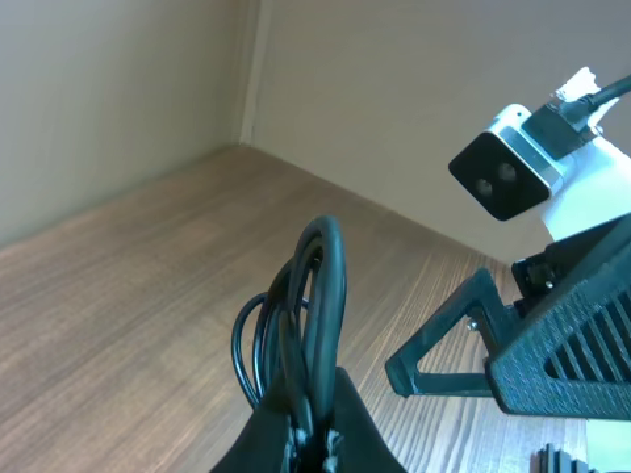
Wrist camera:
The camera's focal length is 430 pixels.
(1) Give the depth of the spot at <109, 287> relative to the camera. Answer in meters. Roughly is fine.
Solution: About 0.58m from the camera.
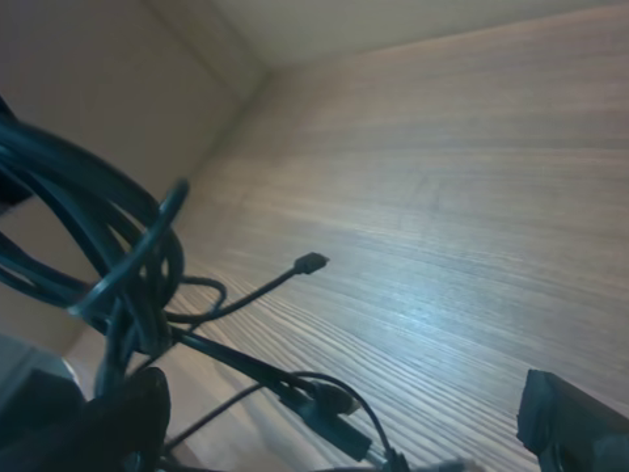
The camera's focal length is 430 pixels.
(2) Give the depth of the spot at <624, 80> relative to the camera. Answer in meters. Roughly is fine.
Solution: About 0.43m from the camera.
